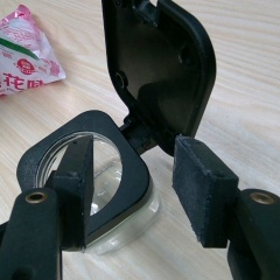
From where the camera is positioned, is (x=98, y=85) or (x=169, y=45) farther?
(x=98, y=85)

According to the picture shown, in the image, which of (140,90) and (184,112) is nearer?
(184,112)

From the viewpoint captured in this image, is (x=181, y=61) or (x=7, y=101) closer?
(x=181, y=61)

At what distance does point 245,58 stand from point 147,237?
0.198 metres

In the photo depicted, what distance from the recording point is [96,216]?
13.7 centimetres

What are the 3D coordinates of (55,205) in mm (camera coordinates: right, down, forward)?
(-22, 17, 65)

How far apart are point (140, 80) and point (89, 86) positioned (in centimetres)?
16.9

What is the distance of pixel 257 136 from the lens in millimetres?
229

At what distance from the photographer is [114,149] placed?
0.529 ft

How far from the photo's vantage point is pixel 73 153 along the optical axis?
86 mm

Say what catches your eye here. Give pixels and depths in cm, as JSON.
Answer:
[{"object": "flip lid", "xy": [158, 64], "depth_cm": 11.0}, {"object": "jar", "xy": [99, 193], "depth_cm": 22.6}]

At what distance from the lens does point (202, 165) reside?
0.261 ft

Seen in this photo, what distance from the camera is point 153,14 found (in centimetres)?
9.5

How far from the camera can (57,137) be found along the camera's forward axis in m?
0.165

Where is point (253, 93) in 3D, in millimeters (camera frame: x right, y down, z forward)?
(105, -43, 248)

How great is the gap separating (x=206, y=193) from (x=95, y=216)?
0.081 metres

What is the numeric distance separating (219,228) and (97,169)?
17.4cm

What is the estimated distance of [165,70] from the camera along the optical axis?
108mm
